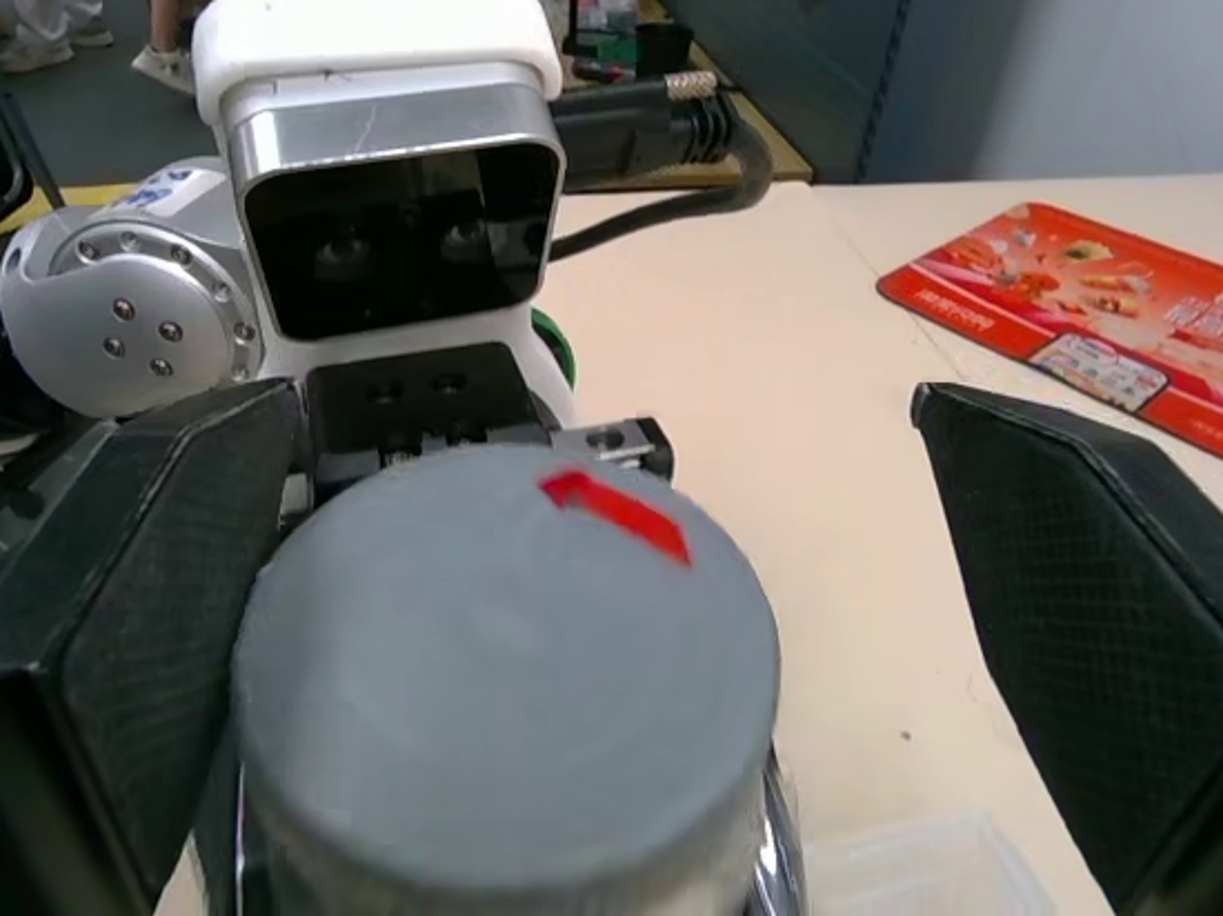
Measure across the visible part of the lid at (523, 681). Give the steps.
True span ≈ 4.5 cm
Endpoints: (234, 681), (777, 681)
Span in pixels = 777 − 234 = 543 px
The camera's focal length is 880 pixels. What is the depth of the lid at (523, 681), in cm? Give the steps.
Distance from the camera = focal length × true span ÷ span in pixels = 880 × 4.5 ÷ 543 = 7.3 cm
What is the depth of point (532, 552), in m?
0.079
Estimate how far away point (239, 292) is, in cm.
21.0
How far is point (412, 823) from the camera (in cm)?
6.2
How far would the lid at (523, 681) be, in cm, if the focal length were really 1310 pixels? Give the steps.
Distance from the camera = focal length × true span ÷ span in pixels = 1310 × 4.5 ÷ 543 = 10.9 cm
